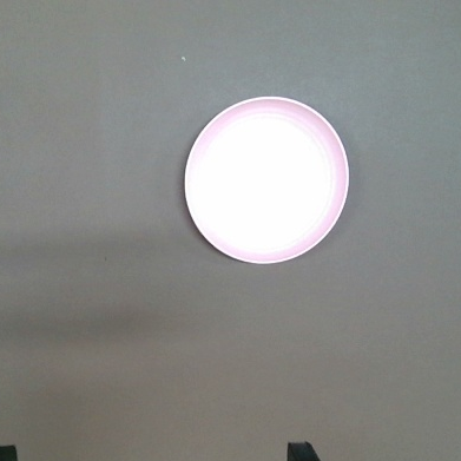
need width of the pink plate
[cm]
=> Around 19.8cm across.
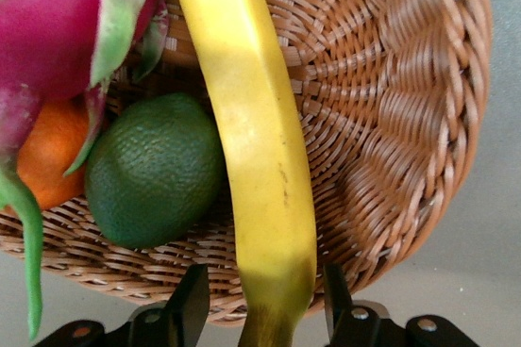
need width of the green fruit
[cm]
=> Around 7.7cm across.
